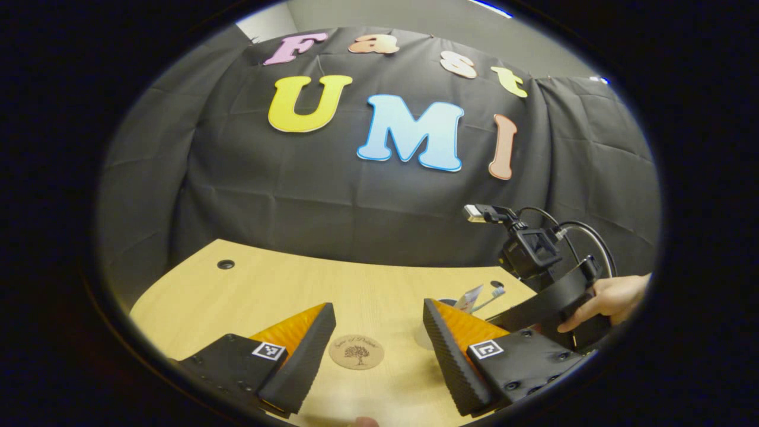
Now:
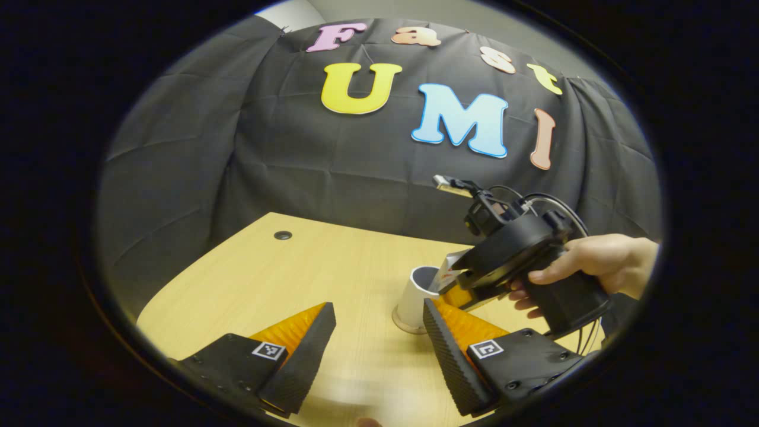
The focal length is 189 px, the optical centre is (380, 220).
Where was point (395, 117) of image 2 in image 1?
[341, 133]
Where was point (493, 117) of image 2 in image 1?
[447, 127]
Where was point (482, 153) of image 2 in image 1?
[433, 168]
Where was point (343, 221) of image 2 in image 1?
[290, 247]
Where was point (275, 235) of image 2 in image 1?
[218, 264]
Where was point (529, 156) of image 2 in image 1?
[487, 166]
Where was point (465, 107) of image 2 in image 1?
[416, 118]
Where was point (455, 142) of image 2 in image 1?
[404, 158]
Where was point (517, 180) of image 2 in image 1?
[474, 194]
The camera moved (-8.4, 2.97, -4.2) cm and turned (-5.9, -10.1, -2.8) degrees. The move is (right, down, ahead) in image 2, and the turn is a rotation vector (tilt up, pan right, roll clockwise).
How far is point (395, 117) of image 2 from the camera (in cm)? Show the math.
Same point in image 1: (341, 133)
Lens distortion: too large to triangulate
Depth ≈ 68.9 cm
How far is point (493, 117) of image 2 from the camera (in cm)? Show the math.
Same point in image 1: (447, 127)
Lens distortion: too large to triangulate
Depth ≈ 60.2 cm
